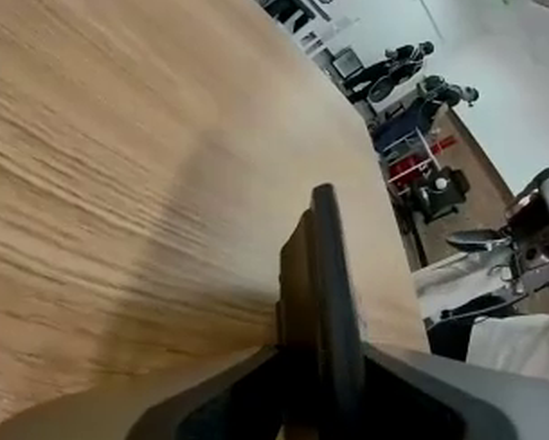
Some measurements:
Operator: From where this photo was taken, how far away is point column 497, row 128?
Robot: Somewhere near 2.96 m.
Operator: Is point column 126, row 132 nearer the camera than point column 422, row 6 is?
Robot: Yes.
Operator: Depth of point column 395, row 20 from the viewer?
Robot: Somewhere near 4.20 m.
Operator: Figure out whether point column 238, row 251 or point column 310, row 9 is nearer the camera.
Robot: Point column 238, row 251 is the nearer one.
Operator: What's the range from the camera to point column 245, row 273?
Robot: It's 0.16 m away.
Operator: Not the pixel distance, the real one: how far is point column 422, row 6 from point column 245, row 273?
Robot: Estimated: 6.18 m.
